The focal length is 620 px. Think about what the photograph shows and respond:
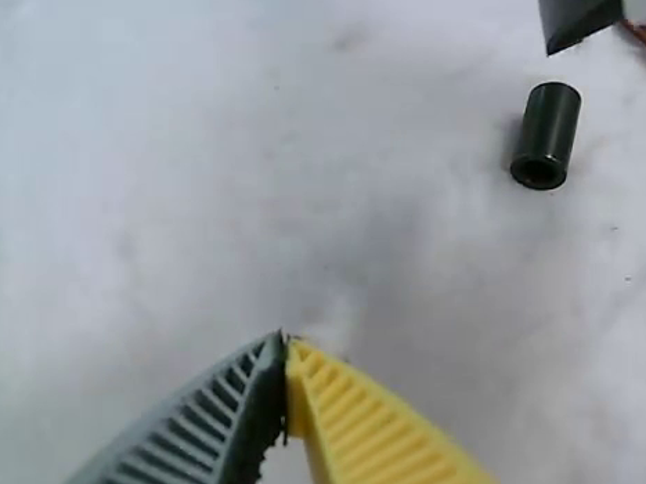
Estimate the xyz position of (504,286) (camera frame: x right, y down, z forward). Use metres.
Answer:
(0.056, 0.014, 0.195)

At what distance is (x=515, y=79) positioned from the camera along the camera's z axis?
23.5 centimetres

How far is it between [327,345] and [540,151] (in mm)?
94

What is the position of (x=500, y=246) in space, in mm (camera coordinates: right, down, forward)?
(57, 2, 201)

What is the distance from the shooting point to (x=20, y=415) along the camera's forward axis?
0.583 feet

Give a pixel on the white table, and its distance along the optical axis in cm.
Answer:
(90,94), 23.4 cm

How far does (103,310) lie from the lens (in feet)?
0.63

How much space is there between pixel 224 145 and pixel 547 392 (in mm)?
132

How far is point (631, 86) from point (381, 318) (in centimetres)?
13.4

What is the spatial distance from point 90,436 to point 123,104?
119mm

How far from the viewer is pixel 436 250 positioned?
0.660 feet

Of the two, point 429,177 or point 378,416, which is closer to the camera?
point 378,416

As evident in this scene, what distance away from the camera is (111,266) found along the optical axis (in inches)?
7.85

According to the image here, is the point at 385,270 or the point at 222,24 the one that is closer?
the point at 385,270

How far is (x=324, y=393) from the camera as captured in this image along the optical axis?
0.369ft

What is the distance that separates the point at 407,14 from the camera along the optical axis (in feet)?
0.83

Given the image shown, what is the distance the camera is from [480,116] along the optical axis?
0.23 m
